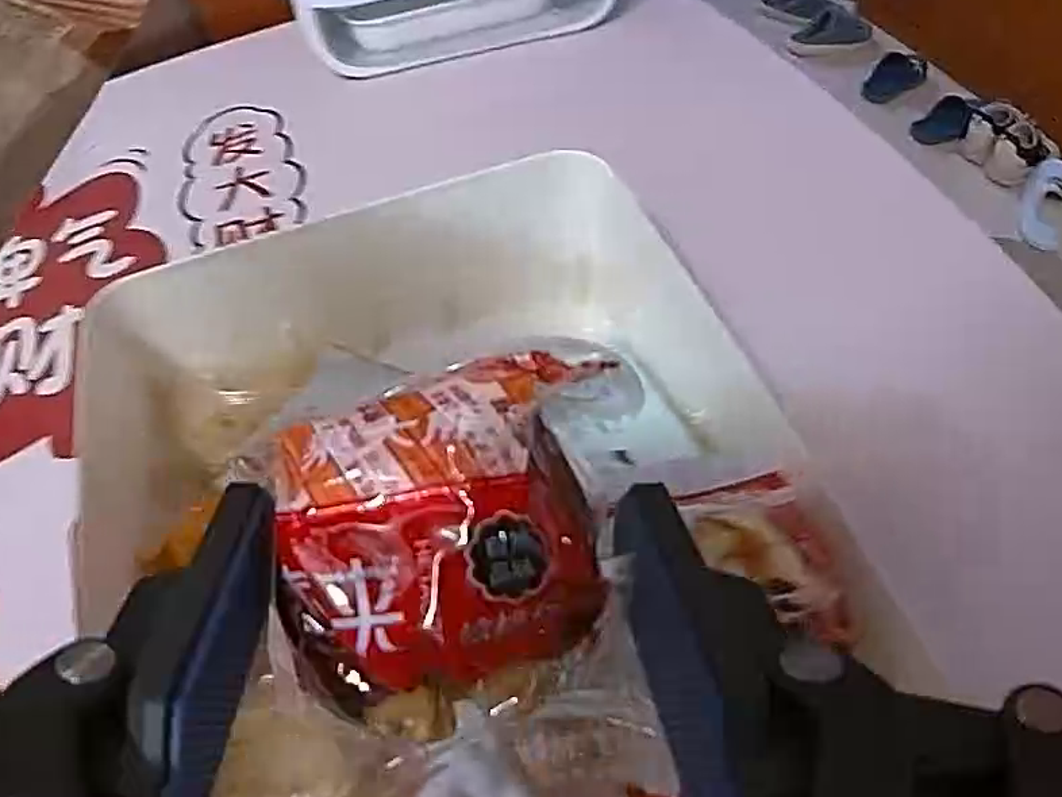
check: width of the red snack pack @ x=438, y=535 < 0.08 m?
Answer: Yes.
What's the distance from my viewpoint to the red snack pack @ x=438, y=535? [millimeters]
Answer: Around 96 mm.
